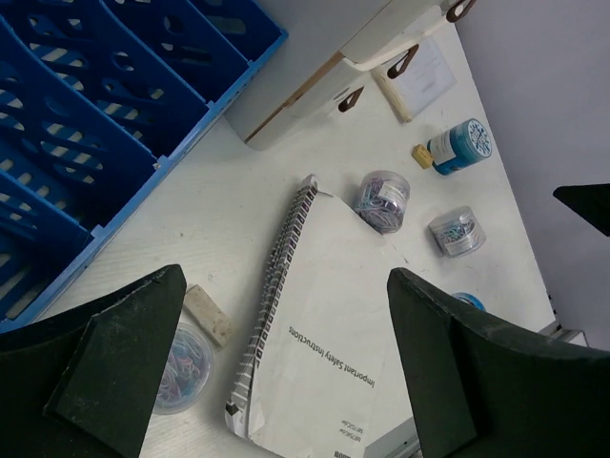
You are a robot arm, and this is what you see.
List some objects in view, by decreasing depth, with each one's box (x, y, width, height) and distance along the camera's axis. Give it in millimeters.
white notepad: [382, 37, 75, 80], 648 mm
yellow cube: [412, 144, 22, 25], 557 mm
blue plastic bottle: [427, 118, 65, 58], 535 mm
clear paper clip container: [429, 206, 57, 52], 501 mm
clear paper clip container: [355, 171, 55, 63], 420 mm
white spiral notebook: [226, 176, 179, 282], 343 mm
whiteboard eraser: [183, 284, 51, 63], 309 mm
white plastic box: [226, 0, 250, 150], 276 mm
blue plastic file organizer: [0, 0, 286, 333], 271 mm
clear paper clip container: [153, 323, 61, 92], 261 mm

